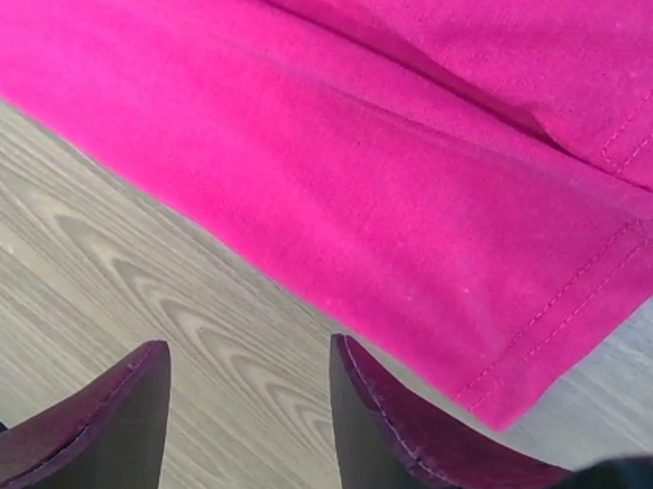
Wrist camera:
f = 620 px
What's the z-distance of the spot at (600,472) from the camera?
35mm
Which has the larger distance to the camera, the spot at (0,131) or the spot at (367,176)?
the spot at (0,131)
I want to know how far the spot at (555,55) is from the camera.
176mm
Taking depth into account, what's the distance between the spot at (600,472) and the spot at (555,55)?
162mm
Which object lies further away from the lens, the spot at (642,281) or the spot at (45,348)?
the spot at (45,348)
